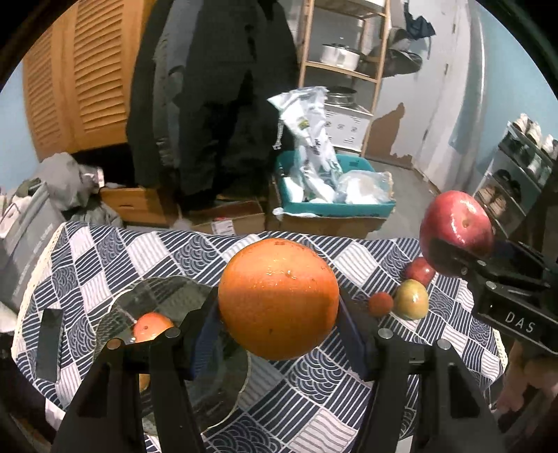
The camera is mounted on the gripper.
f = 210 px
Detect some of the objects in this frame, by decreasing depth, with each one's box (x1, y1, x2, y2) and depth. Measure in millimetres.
1. cardboard box: [188, 200, 265, 235], 764 mm
2. teal plastic bin: [276, 151, 395, 218], 668 mm
3. cardboard box: [266, 175, 386, 239], 637 mm
4. white plastic bag: [335, 170, 393, 205], 609 mm
5. white plastic bag: [268, 87, 342, 203], 592 mm
6. black coat: [133, 0, 298, 195], 390 mm

